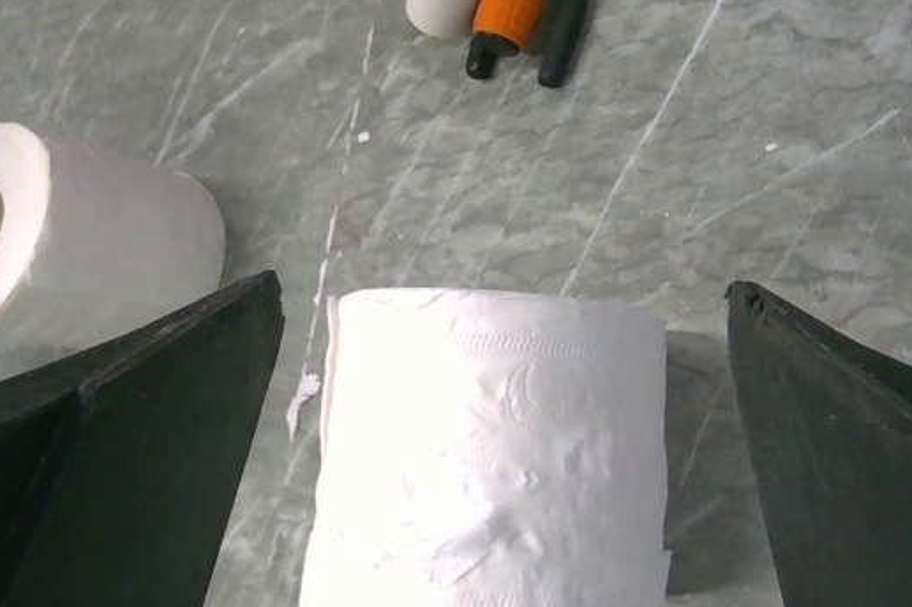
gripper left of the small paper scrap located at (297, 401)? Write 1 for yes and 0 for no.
0
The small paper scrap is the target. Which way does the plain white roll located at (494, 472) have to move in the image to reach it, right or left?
left
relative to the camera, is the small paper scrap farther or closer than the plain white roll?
farther
